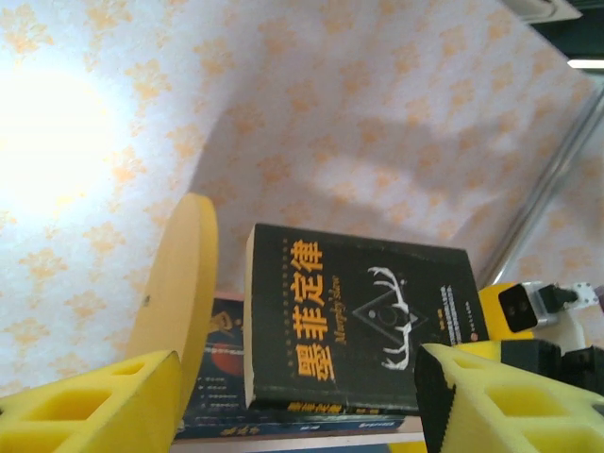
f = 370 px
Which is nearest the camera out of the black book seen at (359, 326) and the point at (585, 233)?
black book seen at (359, 326)

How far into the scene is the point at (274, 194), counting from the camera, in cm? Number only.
63.0

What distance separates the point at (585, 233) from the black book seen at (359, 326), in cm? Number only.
73.5

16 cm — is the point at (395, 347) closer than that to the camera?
No.

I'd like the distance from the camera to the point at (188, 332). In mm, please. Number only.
221

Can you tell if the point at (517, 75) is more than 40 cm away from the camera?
Yes.

